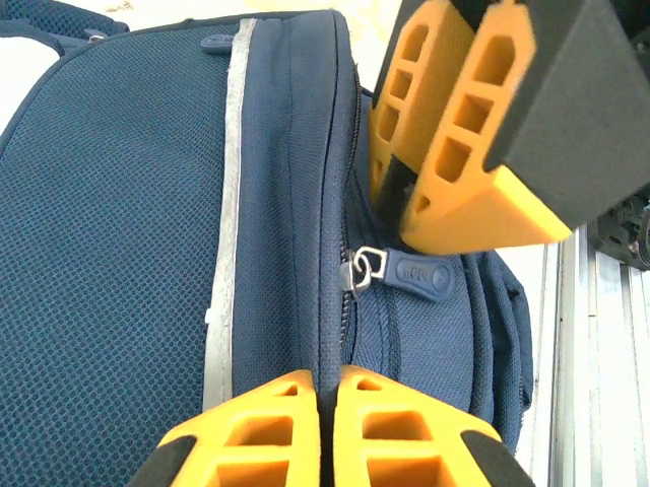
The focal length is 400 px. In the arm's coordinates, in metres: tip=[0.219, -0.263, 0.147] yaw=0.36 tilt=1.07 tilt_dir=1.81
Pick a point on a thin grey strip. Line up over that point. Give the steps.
Thin grey strip: at (217, 374)
Spot straight below the gripper: (324, 385)
Gap right in the image ≈ -0.026 m
Gap up in the image ≈ 0.009 m
Image right, in the arm's axes = (cos(yaw), sin(yaw)) = (cos(0.36), sin(0.36)) = (0.936, 0.352)
Image up, in the arm's axes = (-sin(yaw), cos(yaw)) = (-0.352, 0.936)
Move = gap right * image right + gap up * image up = -0.026 * (0.936, 0.352) + 0.009 * (-0.352, 0.936) = (-0.028, -0.001) m
New position = tip + move = (0.219, -0.263) + (-0.028, -0.001) = (0.191, -0.264) m
Distance to move = sqrt((-0.028)^2 + (-0.001)^2) = 0.028 m
Lined up already (within 0.02 m)? 0.028 >= 0.02, so no
